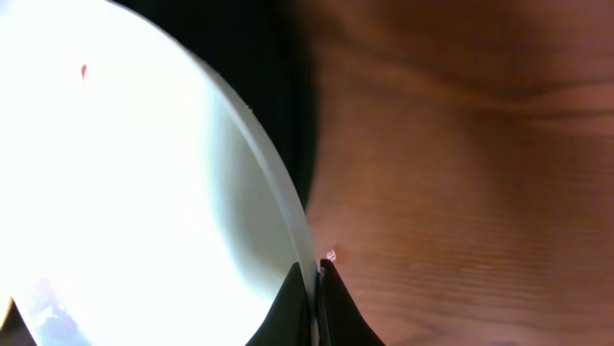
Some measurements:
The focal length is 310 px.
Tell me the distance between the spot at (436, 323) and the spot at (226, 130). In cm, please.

24.3 cm

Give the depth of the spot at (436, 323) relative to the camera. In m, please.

0.254 m

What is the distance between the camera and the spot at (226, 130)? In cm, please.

10.8 cm

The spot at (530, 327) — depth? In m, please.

0.269 m

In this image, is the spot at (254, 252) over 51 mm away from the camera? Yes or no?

Yes

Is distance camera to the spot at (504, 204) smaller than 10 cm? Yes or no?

No

